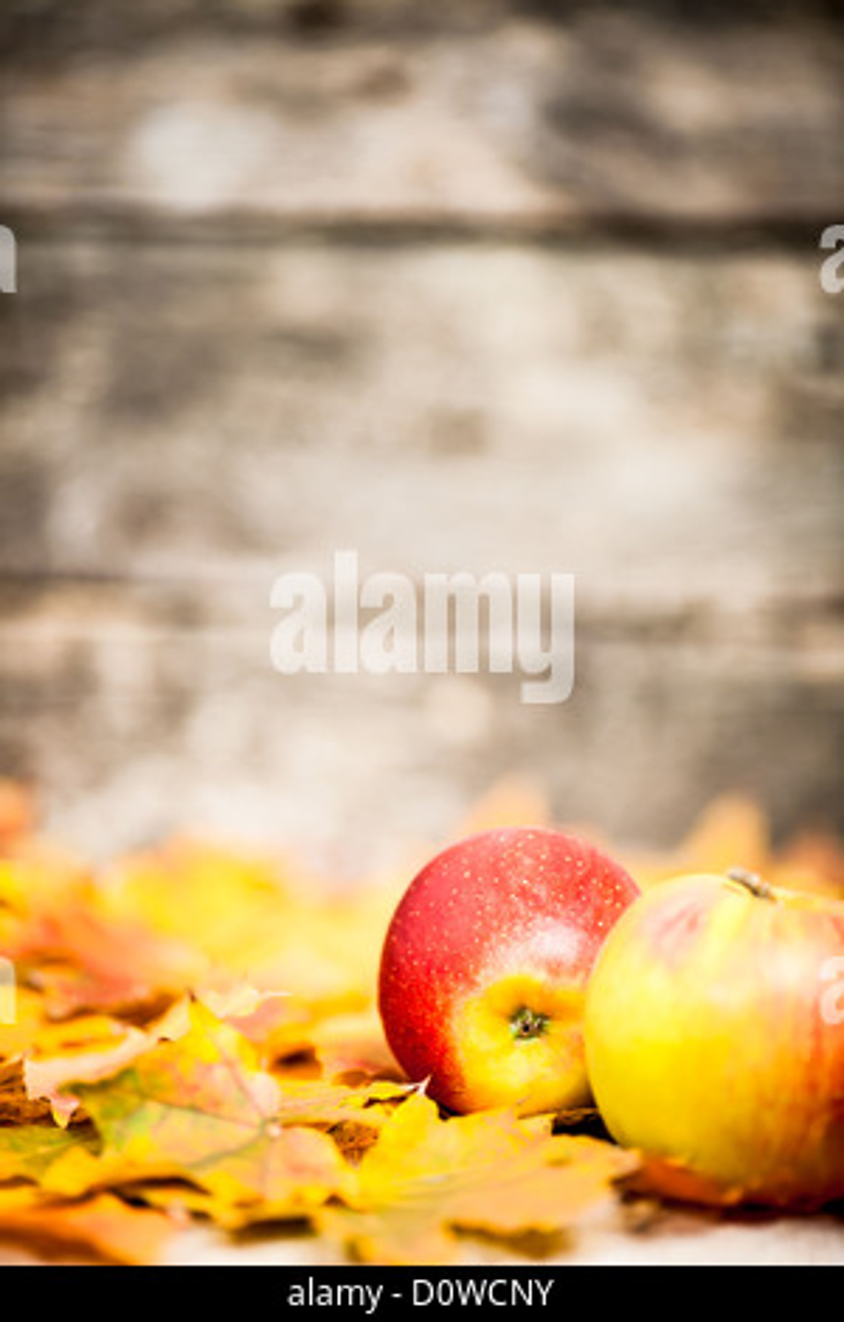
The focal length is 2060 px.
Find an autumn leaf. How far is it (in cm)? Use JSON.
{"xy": [465, 1182], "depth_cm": 53.9}
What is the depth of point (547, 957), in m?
0.61
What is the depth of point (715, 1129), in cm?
53.1
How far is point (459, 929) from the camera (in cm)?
61.2
